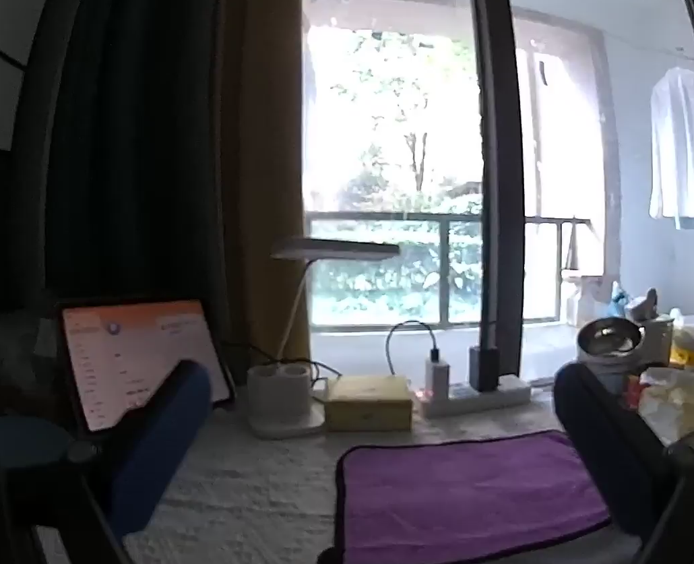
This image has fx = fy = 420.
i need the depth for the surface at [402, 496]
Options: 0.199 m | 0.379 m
0.379 m
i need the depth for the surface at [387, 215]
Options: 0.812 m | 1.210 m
0.812 m
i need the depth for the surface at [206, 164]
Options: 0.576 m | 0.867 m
0.576 m
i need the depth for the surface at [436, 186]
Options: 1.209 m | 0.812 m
0.812 m
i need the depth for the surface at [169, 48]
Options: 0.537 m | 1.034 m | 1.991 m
0.537 m
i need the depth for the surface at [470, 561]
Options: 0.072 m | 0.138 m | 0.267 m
0.267 m
